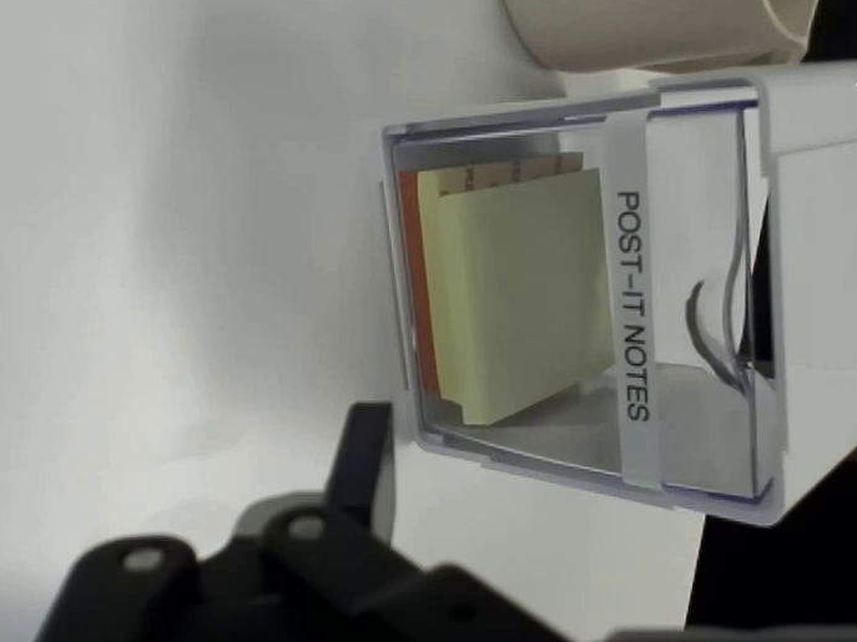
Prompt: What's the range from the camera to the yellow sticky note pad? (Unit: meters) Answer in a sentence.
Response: The yellow sticky note pad appears at a camera distance of 0.309 m.

